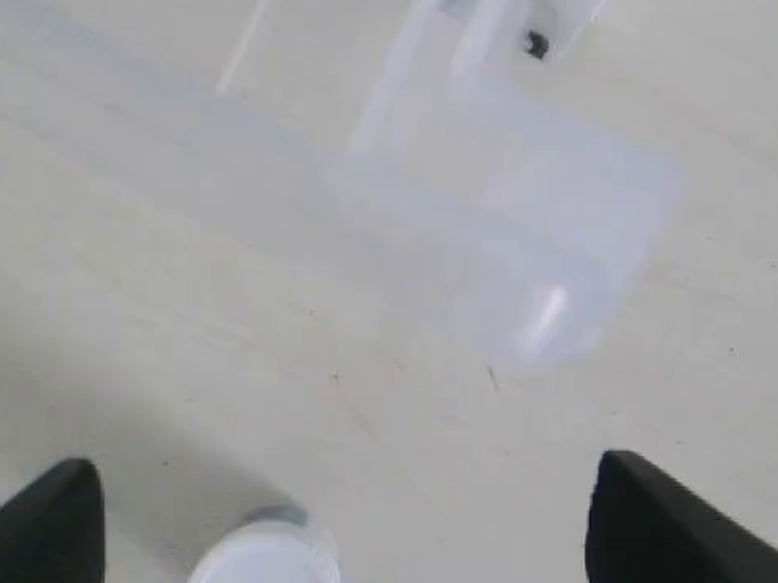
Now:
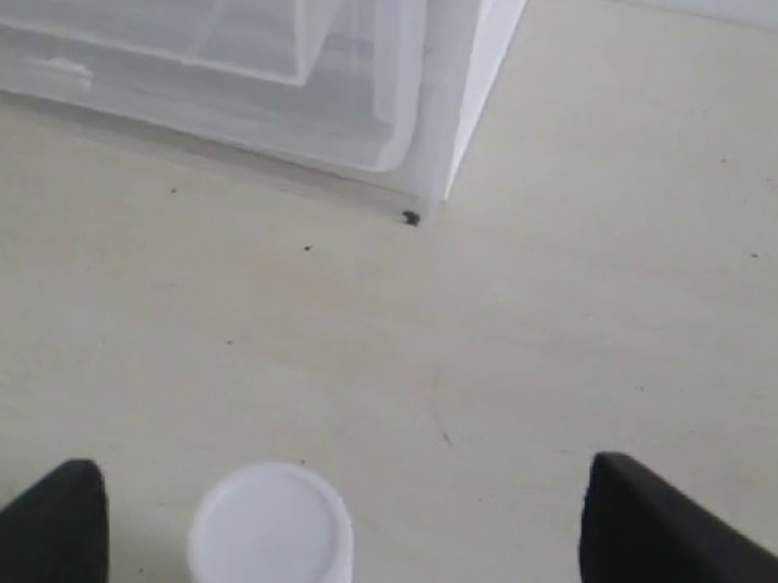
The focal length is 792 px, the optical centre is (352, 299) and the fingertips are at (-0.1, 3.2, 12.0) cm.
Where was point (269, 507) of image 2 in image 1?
out of view
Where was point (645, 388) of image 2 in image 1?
[729, 353]
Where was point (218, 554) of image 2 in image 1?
out of view
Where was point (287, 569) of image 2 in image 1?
out of view
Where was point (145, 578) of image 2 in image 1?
[170, 471]
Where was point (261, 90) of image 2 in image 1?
out of view
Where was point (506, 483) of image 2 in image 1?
[540, 440]
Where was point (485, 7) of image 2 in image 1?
out of view
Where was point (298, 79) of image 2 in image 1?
out of view
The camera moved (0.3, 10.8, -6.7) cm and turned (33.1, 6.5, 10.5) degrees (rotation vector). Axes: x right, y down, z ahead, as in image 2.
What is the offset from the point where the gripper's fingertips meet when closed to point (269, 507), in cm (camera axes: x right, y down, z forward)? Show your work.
Match in image 1: out of view, so can't triangulate
Estimated depth ≈ 18.0 cm
Right of the camera = (x - centre x) · depth / focal length = (269 - 352) · 18.0 / 792 = -1.9 cm
Down from the camera = (y - centre y) · depth / focal length = (507 - 299) · 18.0 / 792 = 4.7 cm
Offset = (right, down, depth) - fingertips = (-1.9, 4.7, 18.0) - (-0.1, 3.2, 12.0) = (-1.8, 1.5, 6.0) cm
Is that point where the fingertips would close? no
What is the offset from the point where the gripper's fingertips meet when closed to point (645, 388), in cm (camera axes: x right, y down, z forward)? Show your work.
Match in image 1: (729, 353)
Lens distortion: small
Without the rotation = (729, 353) rotated by (-33.1, -6.5, -10.5) degrees = (738, 791)
Shift in y = 791 - 388 = 403 px
Pixels from centre = 791 - 299 = 492 px
Depth = (focal length · move down - pixels from centre · move ahead) / shift = (792 · 10.8 - 492 · (-6.7)) / 403 = (8553.6 - (-3296.4)) / 403 = 11850 / 403 = 29.4 cm
Right of the camera = (x - centre x) · depth / focal length = (645 - 352) · 29.4 / 792 = 10.9 cm
Down from the camera = (y - centre y) · depth / focal length = (388 - 299) · 29.4 / 792 = 3.3 cm
Offset = (right, down, depth) - fingertips = (10.9, 3.3, 29.4) - (-0.1, 3.2, 12.0) = (11.0, 0.1, 17.4) cm
Is that point where the fingertips would close? no
